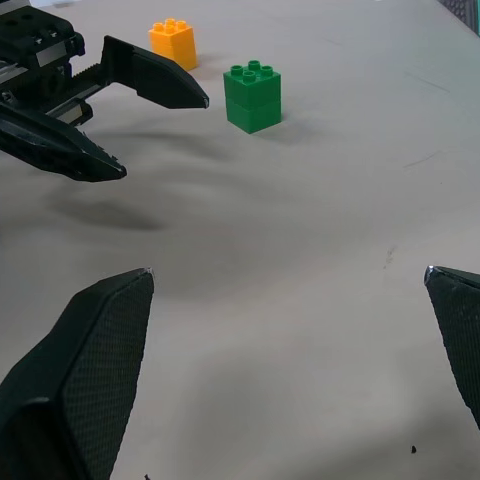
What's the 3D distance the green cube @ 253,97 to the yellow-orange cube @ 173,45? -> 13.2 cm
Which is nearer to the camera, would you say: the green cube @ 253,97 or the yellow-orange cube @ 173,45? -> The green cube
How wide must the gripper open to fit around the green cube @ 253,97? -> 4.1 cm
